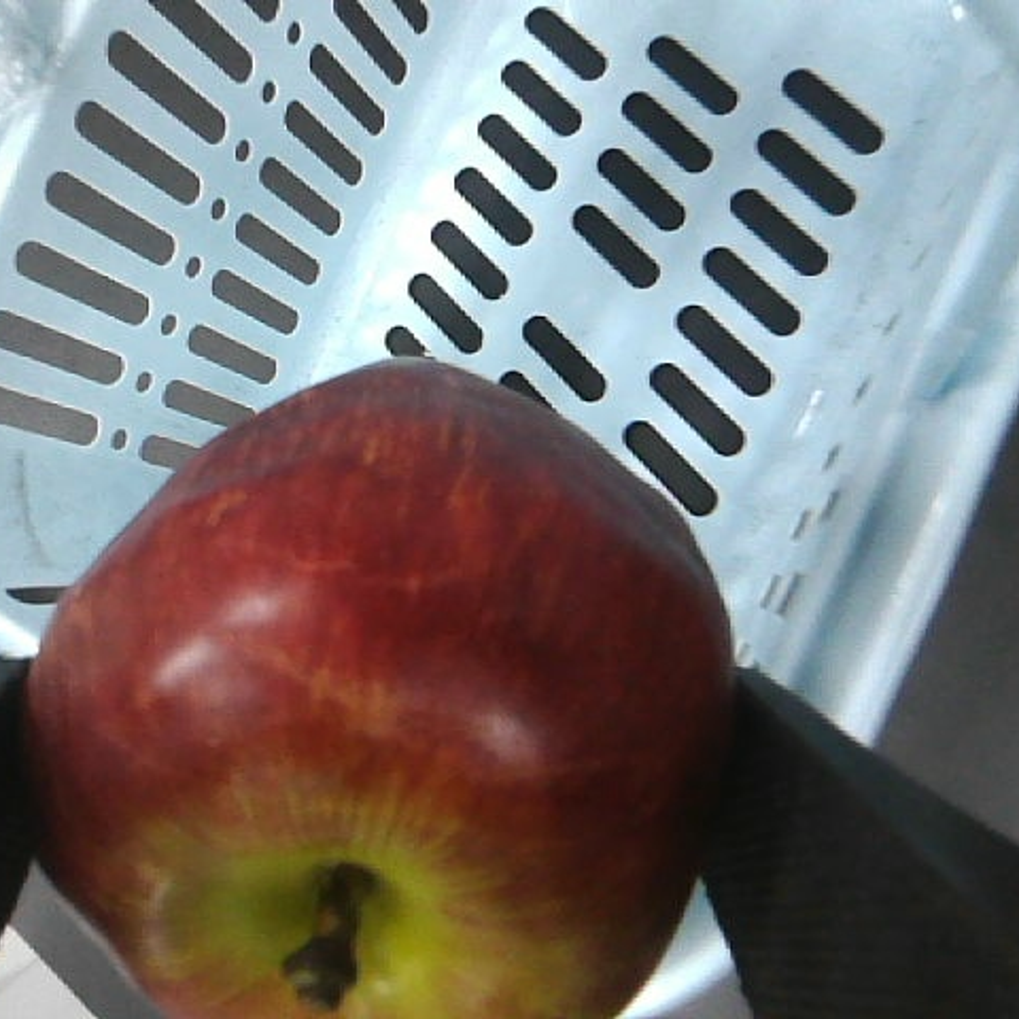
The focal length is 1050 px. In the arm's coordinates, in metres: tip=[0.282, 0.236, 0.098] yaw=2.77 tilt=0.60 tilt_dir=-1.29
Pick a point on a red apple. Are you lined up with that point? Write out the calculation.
Red apple: pixel (381, 680)
Going straight down, the gripper lands at: (386, 749)
Offset right in the picture ≈ 0.011 m
Offset up in the picture ≈ 0.011 m
Picture right, in the arm's axes = (cos(yaw), sin(yaw)) = (cos(2.77), sin(2.77)) = (-0.932, 0.363)
Picture up, in the arm's axes = (-sin(yaw), cos(yaw)) = (-0.363, -0.932)
Move = offset right × picture right + offset up × picture up = 0.011 × (-0.932, 0.363) + 0.011 × (-0.363, -0.932) = (-0.014, -0.006) m
Goal = tip + move = (0.282, 0.236) + (-0.014, -0.006) = (0.268, 0.230) m
Distance to move = √((-0.014)² + (-0.006)²) = 0.015 m
Lined up (within 0.02 m)? 0.015 < 0.02, so yes
